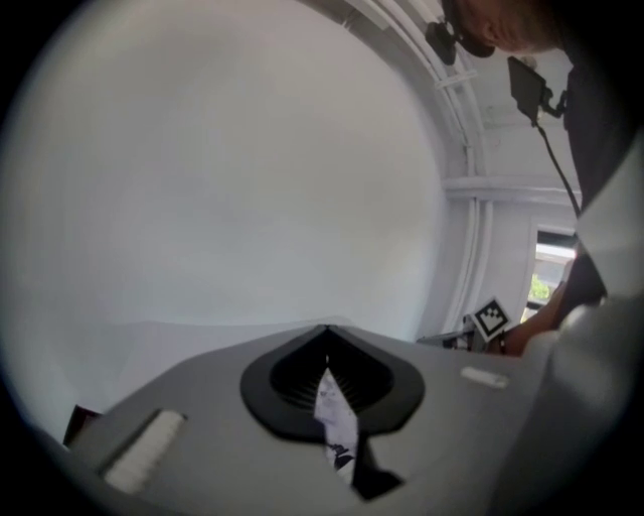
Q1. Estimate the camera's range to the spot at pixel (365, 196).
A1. 25.7 inches

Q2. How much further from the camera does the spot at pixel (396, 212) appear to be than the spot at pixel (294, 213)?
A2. 11.3 inches

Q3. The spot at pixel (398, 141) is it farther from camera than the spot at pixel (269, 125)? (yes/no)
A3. yes

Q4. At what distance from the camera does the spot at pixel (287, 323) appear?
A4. 22.1 inches

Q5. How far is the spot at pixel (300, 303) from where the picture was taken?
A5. 22.8 inches

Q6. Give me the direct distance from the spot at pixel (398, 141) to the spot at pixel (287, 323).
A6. 43.6 inches

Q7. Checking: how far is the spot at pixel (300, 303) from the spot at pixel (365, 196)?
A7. 21.6 inches

